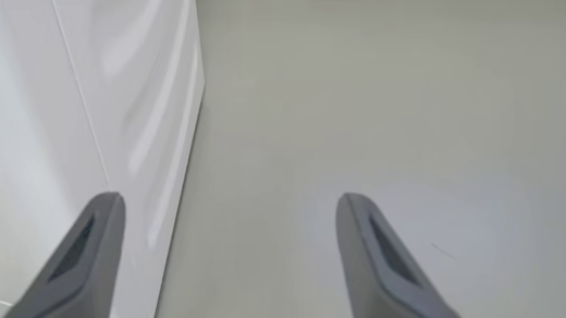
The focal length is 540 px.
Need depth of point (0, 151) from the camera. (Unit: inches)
10.1in
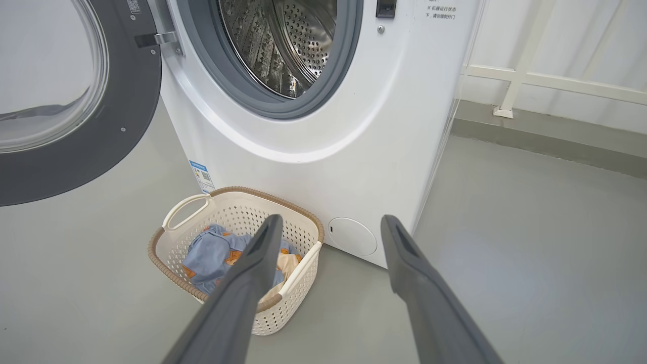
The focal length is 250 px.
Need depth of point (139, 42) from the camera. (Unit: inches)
15.9in
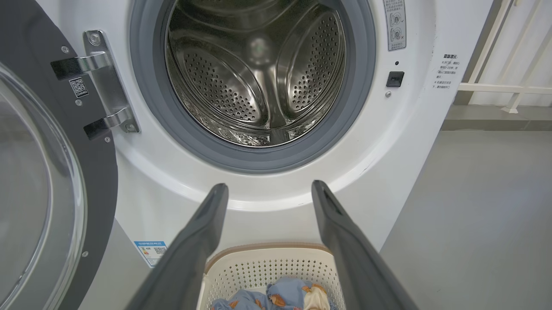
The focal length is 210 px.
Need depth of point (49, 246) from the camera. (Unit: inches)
7.7in
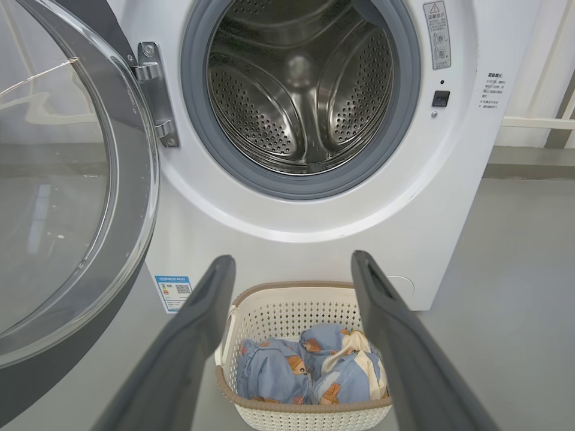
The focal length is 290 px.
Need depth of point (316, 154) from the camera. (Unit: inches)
18.7in
